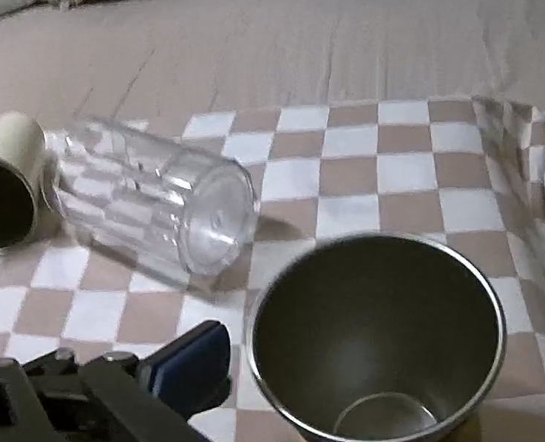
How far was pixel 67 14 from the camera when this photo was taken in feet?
3.085

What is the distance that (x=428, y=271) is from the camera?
190 millimetres

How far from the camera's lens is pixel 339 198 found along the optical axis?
36.7 cm

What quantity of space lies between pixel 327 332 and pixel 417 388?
0.139 ft

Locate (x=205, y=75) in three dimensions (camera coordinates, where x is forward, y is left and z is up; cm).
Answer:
(69.1, 9.0, 18.3)

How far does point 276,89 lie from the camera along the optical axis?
0.640m

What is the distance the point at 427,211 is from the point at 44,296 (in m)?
0.263

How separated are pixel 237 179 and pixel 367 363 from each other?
16.2cm

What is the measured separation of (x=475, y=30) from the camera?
2.216 ft

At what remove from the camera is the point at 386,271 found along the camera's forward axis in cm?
19.4

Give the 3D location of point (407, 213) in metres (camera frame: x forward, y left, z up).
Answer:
(0.347, -0.086, 0.004)

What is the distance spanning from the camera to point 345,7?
77.8 centimetres

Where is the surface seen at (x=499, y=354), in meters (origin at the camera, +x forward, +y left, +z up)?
(0.153, -0.067, -0.041)

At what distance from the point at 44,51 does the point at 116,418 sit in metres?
0.896

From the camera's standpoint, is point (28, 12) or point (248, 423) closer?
point (248, 423)

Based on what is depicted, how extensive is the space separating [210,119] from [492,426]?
33.1cm

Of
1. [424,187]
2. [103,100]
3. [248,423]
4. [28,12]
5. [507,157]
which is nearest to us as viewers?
[248,423]

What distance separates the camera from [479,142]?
390mm

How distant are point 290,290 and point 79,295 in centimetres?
21.2

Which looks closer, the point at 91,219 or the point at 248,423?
the point at 248,423

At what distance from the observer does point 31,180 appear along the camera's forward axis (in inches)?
14.65

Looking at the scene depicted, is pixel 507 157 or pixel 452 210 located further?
pixel 507 157

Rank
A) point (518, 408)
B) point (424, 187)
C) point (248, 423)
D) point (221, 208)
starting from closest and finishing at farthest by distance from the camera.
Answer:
point (518, 408)
point (248, 423)
point (221, 208)
point (424, 187)
